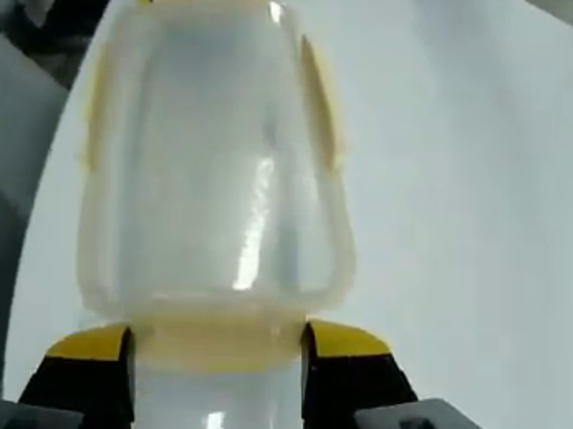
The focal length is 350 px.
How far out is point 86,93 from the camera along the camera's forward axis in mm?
233

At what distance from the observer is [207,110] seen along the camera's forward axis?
0.628 feet

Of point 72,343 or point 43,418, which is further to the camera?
point 72,343

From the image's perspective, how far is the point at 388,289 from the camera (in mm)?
238

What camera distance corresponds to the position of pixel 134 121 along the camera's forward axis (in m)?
0.183

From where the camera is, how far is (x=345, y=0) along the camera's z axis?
0.303 metres

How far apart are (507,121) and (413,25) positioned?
13.9 centimetres

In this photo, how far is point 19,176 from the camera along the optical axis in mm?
208

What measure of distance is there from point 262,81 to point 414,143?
0.140m

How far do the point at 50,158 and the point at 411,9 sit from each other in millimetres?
381

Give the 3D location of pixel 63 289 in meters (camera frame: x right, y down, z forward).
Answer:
(-0.145, 0.056, 0.198)

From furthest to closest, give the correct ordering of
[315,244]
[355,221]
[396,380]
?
[355,221] > [315,244] > [396,380]

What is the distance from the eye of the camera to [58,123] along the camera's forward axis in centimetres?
22.4

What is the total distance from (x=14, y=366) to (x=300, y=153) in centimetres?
24.6

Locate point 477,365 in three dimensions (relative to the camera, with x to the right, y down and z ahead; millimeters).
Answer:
(159, 125, 235)

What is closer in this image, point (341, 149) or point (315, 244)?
point (315, 244)

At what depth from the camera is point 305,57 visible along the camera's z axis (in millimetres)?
224

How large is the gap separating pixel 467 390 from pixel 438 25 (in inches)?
13.76

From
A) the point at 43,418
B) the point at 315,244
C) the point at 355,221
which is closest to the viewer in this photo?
the point at 43,418

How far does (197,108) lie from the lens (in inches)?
7.50

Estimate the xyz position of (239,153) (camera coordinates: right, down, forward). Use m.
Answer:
(-0.026, -0.034, 0.191)

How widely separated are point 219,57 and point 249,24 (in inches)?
1.50

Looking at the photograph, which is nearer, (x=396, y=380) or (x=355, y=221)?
(x=396, y=380)
